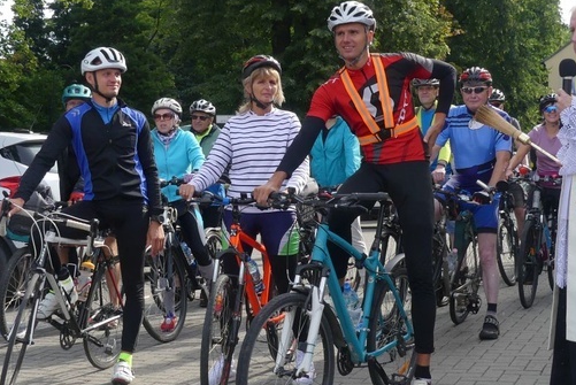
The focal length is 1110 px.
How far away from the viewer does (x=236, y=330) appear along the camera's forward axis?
6.30 m

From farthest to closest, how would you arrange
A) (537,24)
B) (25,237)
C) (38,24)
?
1. (38,24)
2. (537,24)
3. (25,237)

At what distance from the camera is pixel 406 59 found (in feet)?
20.2

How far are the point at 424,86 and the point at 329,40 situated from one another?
19.5 m

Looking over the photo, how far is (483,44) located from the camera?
1545 inches

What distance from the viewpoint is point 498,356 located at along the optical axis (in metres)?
7.75

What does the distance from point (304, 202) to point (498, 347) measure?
3.13 m

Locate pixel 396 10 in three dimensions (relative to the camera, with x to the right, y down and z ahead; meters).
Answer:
(3.04, -5.12, 31.10)

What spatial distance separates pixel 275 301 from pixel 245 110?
2.40 metres

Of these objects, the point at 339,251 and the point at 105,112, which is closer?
the point at 339,251

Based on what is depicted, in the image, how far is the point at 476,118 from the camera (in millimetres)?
6178

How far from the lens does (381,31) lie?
3092cm

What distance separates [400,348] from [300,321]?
1216mm

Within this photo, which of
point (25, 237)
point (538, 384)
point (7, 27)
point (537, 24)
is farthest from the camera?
point (537, 24)

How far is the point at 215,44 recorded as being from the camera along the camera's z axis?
3112 cm

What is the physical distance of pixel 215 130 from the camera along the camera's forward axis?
1174 cm

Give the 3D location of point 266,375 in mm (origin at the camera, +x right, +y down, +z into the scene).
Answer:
(-103, 862, 5251)

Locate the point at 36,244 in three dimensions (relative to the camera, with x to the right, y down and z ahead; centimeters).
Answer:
(-161, 33, 717)

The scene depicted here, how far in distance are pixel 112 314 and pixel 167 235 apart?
1153 millimetres

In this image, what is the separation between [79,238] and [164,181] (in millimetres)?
2532

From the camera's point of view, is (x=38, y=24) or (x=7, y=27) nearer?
(x=7, y=27)

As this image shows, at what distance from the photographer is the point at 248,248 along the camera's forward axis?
22.6 ft

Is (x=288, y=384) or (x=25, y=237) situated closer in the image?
(x=288, y=384)
